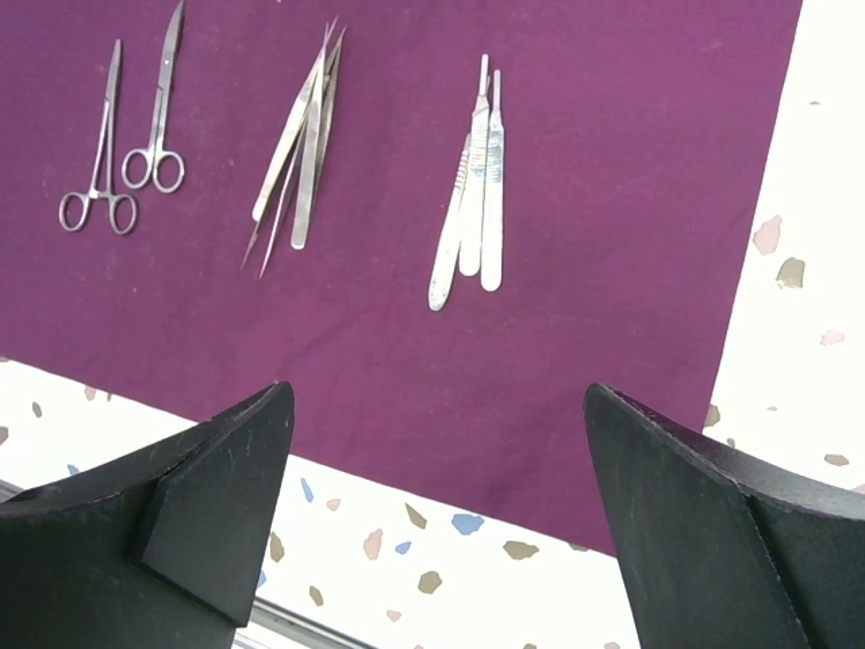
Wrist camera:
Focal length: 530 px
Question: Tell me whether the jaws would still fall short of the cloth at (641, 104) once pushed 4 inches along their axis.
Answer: Yes.

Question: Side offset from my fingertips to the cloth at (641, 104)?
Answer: Right by 4.2 inches.

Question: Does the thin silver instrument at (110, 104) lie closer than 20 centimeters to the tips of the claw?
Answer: No.

